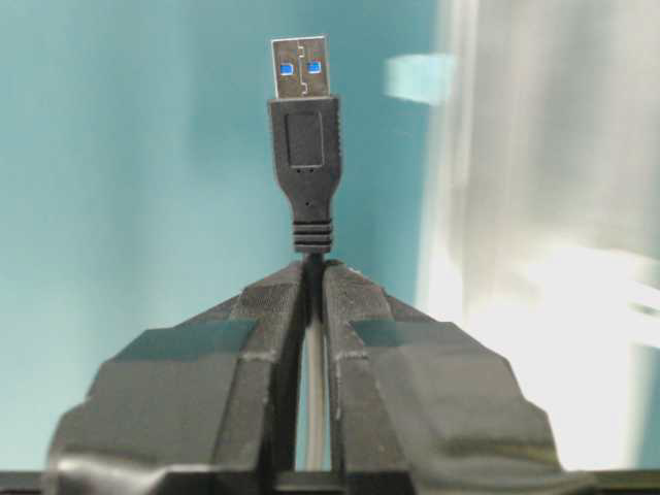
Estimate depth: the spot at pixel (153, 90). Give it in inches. Roughly 7.5 in.
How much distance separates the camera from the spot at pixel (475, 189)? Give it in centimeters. Roughly 18.9 cm.
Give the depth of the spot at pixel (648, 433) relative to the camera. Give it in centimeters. Roughly 23.1 cm.
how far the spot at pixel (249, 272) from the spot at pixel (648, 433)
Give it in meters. Roughly 0.148 m.
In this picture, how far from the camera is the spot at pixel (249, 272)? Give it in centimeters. Roughly 21.2 cm.
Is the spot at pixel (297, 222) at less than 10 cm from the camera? No.
